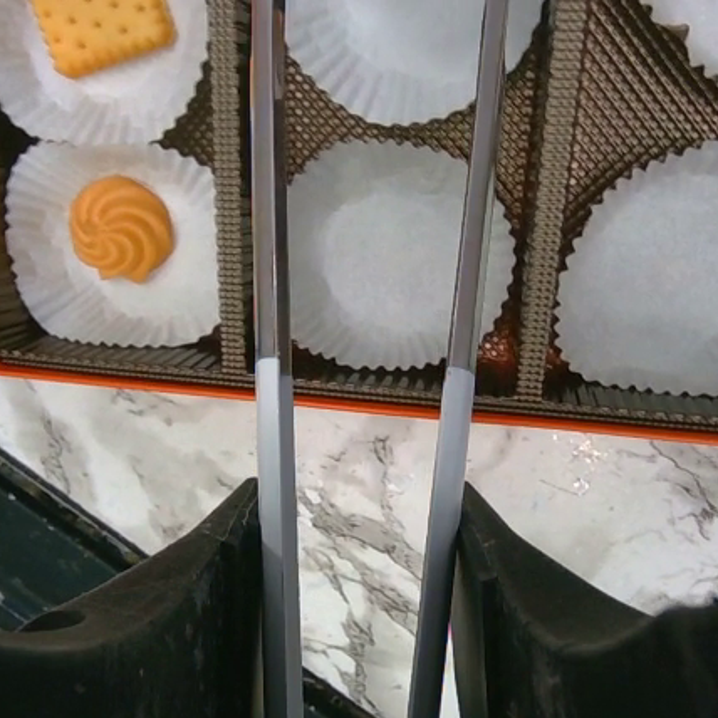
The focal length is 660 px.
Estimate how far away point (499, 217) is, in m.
0.23
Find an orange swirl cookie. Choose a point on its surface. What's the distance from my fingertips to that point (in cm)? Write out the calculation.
Where the fingertips would meet: pixel (366, 493), depth ≈ 14.9 cm
Orange swirl cookie: pixel (121, 222), depth ≈ 25.7 cm
Ahead = object depth − fingertip depth = 25.7 − 14.9 = 10.8 cm
Right of the fingertips ≈ -10.1 cm
Down from the fingertips ≈ -9.2 cm
Distance = √(ahead² + right² + down²) = √(10.8² + (-10.1)² + (-9.2)²) = 17.4 cm
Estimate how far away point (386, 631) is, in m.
0.32
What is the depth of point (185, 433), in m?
0.30
